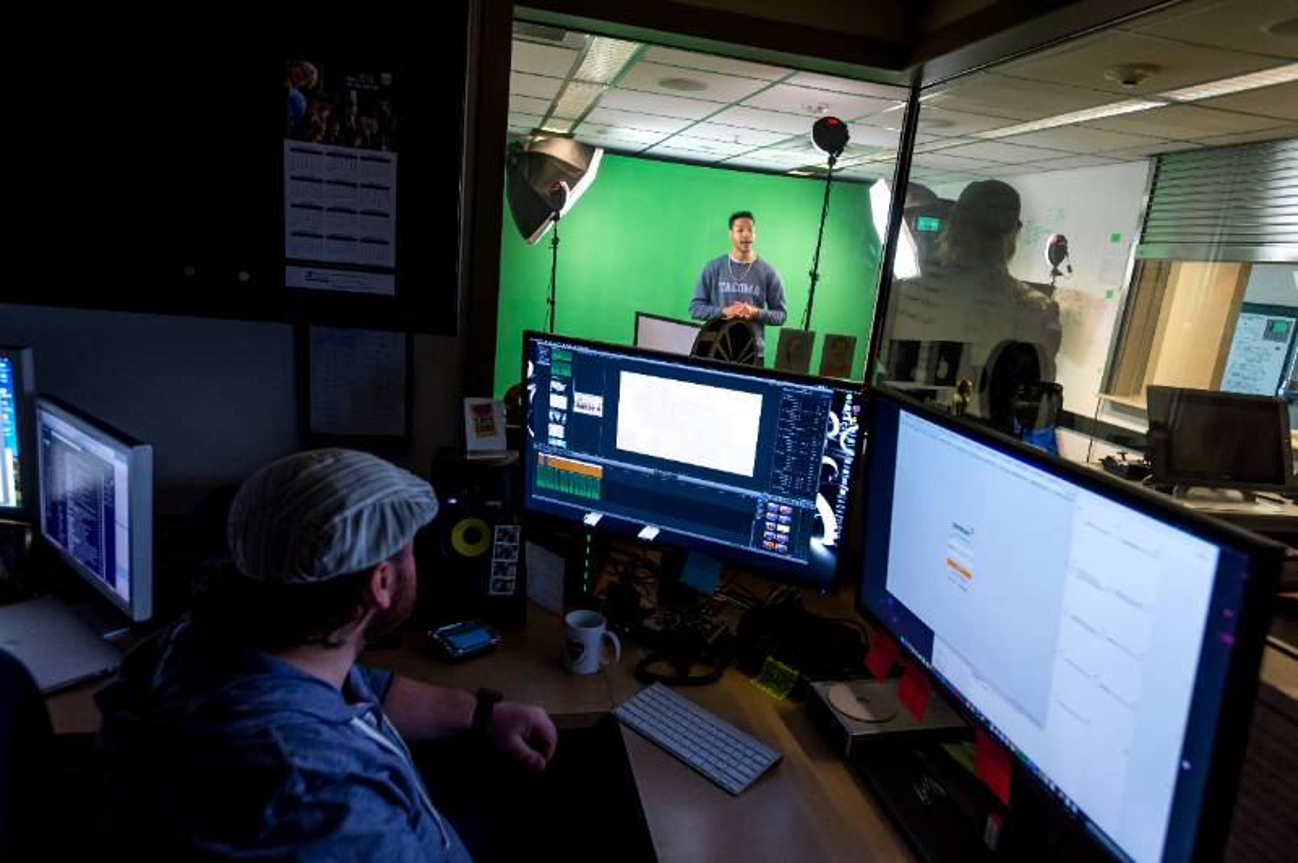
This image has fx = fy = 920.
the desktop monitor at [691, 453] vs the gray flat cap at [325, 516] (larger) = the desktop monitor
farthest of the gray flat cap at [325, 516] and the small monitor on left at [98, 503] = the small monitor on left
